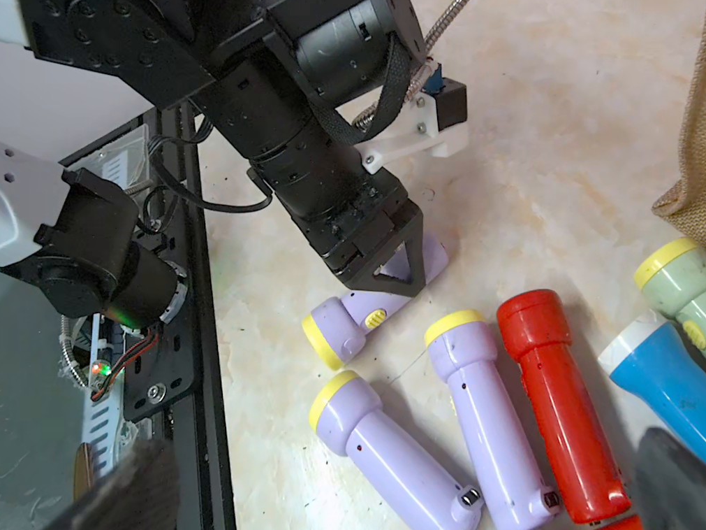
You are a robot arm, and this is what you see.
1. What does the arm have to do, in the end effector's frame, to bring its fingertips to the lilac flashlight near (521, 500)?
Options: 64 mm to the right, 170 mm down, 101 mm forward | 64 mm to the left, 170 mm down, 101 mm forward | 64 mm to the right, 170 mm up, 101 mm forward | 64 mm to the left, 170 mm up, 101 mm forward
64 mm to the right, 170 mm down, 101 mm forward
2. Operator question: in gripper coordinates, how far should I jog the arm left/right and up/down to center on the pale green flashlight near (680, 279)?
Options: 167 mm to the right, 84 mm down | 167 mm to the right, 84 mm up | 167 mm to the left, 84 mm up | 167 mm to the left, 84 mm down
167 mm to the right, 84 mm down
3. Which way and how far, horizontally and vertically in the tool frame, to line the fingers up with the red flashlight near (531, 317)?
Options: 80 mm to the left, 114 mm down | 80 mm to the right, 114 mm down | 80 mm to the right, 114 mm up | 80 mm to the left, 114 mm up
80 mm to the right, 114 mm down
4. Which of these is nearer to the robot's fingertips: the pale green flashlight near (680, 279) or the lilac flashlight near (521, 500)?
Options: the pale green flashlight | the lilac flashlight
the lilac flashlight
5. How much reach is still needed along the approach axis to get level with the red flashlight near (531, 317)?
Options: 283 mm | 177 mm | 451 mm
177 mm
